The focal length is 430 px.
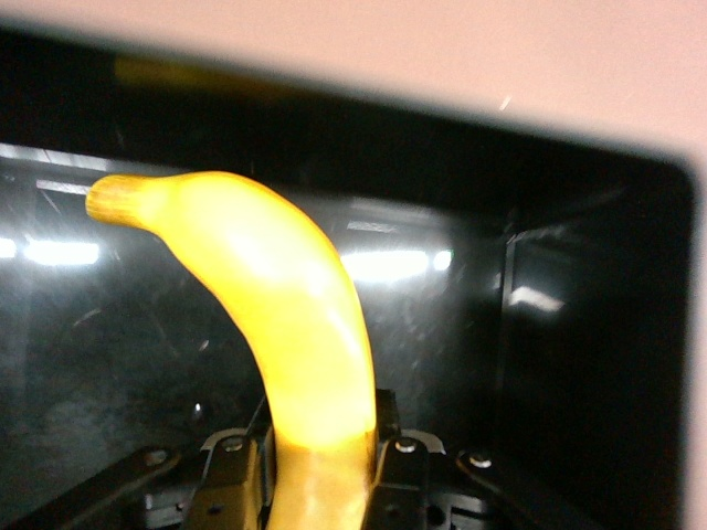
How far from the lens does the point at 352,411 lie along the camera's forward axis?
12.5 cm

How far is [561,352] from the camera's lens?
194 millimetres

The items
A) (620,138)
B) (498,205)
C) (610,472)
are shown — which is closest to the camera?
(610,472)

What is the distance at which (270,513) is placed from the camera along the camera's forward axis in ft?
0.417

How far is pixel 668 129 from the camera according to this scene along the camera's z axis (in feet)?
0.858

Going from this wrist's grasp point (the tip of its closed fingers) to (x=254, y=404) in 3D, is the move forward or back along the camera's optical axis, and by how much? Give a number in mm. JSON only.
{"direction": "forward", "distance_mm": 39}

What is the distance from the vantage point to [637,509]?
15.3 cm

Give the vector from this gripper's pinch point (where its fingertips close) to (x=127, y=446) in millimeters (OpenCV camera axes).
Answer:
(-93, 17, 26)

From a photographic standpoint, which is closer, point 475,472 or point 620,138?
point 475,472

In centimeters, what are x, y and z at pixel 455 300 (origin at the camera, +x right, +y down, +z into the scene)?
(5.2, 1.6, 22.7)

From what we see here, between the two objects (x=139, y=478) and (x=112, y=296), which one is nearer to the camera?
(x=139, y=478)

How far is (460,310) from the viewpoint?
22.7 cm

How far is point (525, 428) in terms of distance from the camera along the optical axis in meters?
0.212

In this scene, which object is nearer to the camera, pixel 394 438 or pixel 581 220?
pixel 394 438

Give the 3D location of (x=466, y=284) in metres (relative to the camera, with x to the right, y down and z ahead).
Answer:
(0.059, 0.008, 0.229)

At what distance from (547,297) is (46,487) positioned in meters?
0.241

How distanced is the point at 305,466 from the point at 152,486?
0.042 m

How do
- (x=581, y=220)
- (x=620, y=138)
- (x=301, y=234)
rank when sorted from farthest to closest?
(x=620, y=138)
(x=581, y=220)
(x=301, y=234)

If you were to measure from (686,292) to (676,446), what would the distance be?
0.051 metres

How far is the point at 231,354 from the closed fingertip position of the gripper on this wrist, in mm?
65

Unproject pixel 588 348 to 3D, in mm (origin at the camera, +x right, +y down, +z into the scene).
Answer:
(97, 33, 179)

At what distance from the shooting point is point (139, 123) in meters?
0.147

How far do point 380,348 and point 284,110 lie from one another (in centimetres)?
12.8

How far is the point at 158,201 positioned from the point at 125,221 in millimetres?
17

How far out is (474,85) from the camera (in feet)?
0.771

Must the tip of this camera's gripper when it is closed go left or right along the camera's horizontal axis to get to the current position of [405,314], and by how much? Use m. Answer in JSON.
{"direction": "right", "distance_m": 0.036}
